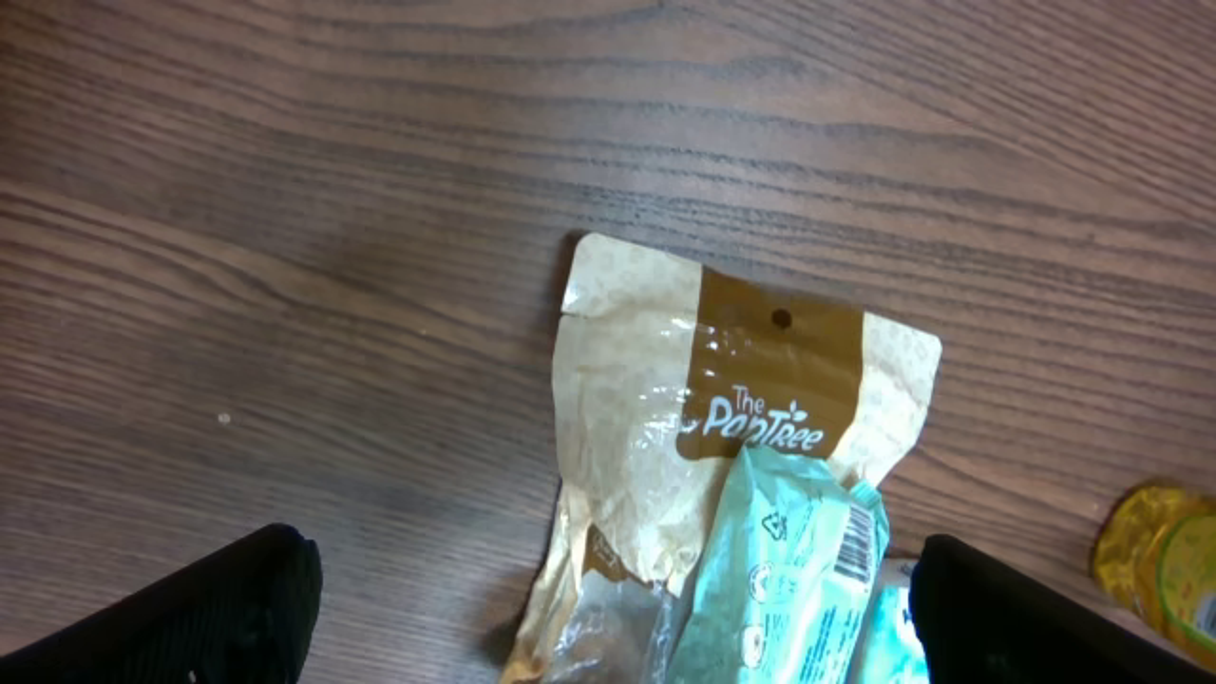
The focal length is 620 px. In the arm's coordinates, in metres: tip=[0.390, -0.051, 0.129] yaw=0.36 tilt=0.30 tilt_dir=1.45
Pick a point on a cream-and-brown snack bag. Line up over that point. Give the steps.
Cream-and-brown snack bag: pixel (707, 361)
Where the gripper would land: (560, 385)
Error right in the picture ≈ 0.048 m
Error up in the picture ≈ 0.008 m
Picture right, in the arm's axes = (cos(yaw), sin(yaw)) = (cos(0.36), sin(0.36)) = (0.936, 0.352)
Picture up, in the arm's axes = (-sin(yaw), cos(yaw)) = (-0.352, 0.936)
Move = error right * picture right + error up * picture up = 0.048 * (0.936, 0.352) + 0.008 * (-0.352, 0.936) = (0.042, 0.024) m
New position = tip + move = (0.390, -0.051) + (0.042, 0.024) = (0.432, -0.027) m
Distance to move = sqrt(0.042^2 + 0.024^2) = 0.048 m
Lined up already (within 0.02 m)? 0.048 >= 0.02, so no
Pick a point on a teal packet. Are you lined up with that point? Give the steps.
Teal packet: pixel (800, 534)
Where the gripper would land: (560, 385)
Error right in the picture ≈ 0.077 m
Error up in the picture ≈ -0.047 m
Picture right, in the arm's axes = (cos(yaw), sin(yaw)) = (cos(0.36), sin(0.36)) = (0.936, 0.352)
Picture up, in the arm's axes = (-sin(yaw), cos(yaw)) = (-0.352, 0.936)
Move = error right * picture right + error up * picture up = 0.077 * (0.936, 0.352) + (-0.047) * (-0.352, 0.936) = (0.089, -0.017) m
New position = tip + move = (0.390, -0.051) + (0.089, -0.017) = (0.479, -0.068) m
Distance to move = sqrt(0.089^2 + (-0.017)^2) = 0.091 m
Lined up (within 0.02 m)? 0.091 >= 0.02, so no
